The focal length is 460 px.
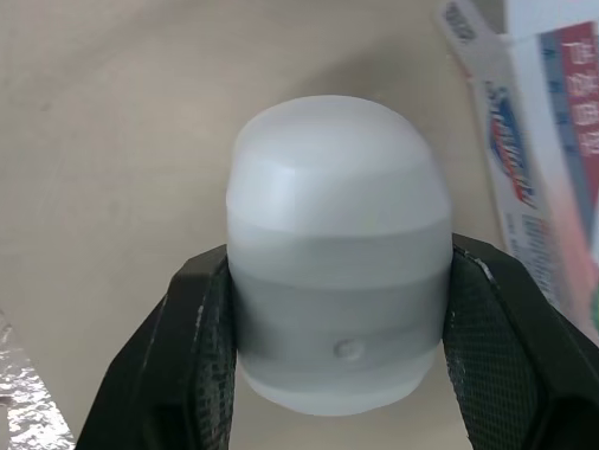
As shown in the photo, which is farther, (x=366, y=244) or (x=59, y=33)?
(x=59, y=33)

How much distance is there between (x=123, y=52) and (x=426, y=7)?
84 millimetres

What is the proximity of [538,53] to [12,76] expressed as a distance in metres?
0.140

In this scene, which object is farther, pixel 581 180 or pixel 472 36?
pixel 472 36

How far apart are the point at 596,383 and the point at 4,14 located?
16.6cm

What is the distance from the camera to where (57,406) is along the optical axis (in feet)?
0.496

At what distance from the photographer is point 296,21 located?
12.3cm

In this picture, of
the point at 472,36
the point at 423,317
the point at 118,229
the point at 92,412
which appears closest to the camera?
the point at 92,412

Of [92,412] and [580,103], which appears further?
[580,103]

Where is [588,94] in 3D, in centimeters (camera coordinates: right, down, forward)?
(5.8, -2.6, 9.2)

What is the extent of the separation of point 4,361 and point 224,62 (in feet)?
0.394

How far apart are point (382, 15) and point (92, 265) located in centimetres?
11.0

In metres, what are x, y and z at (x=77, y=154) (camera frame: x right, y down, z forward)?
(-0.066, -0.021, 0.136)

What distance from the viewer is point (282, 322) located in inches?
3.20

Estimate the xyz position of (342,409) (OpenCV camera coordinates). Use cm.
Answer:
(0.8, 3.4, 8.6)

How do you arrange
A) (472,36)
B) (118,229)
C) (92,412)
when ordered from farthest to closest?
(118,229), (472,36), (92,412)

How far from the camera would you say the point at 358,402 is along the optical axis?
0.086m

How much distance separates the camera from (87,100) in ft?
0.437

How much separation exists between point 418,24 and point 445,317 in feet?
0.249

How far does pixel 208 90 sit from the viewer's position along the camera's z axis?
0.422 ft

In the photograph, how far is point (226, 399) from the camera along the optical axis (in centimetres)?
8.1

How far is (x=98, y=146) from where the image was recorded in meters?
0.135

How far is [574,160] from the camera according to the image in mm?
93
